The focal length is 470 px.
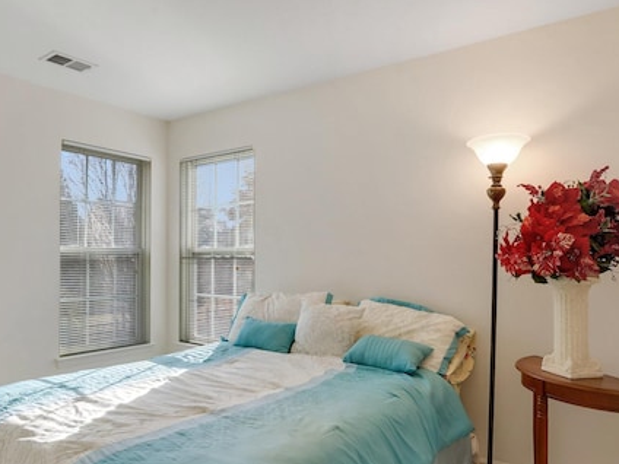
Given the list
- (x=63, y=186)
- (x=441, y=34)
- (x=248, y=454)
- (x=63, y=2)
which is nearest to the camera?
(x=248, y=454)

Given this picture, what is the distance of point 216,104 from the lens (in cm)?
396

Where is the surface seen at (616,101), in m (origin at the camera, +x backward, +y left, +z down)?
(-2.56, -1.54, -0.66)

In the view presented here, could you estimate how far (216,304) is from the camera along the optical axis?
4.14 meters

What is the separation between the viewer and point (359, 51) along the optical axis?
3.02 metres

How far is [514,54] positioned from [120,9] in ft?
7.22

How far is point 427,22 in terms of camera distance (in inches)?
105

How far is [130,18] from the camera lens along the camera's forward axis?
249cm

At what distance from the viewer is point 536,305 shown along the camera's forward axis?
2683 millimetres

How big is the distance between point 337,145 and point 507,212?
1.23 m

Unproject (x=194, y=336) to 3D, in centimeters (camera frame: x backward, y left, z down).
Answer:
(-425, 108, 98)

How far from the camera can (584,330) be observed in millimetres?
2139

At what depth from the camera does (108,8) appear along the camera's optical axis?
7.76 feet

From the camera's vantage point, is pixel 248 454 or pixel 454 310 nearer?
pixel 248 454

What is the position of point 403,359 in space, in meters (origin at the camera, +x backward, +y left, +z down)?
(-2.48, -0.49, 0.67)

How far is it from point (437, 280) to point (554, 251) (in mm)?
1005

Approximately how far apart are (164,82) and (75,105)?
85 cm

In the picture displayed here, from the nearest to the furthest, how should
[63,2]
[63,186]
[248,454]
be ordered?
[248,454] → [63,2] → [63,186]

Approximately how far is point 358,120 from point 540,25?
1.16m

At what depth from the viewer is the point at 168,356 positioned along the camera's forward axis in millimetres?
2889

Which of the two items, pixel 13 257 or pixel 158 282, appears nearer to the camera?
pixel 13 257

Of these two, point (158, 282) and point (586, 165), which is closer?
point (586, 165)

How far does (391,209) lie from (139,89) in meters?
2.13
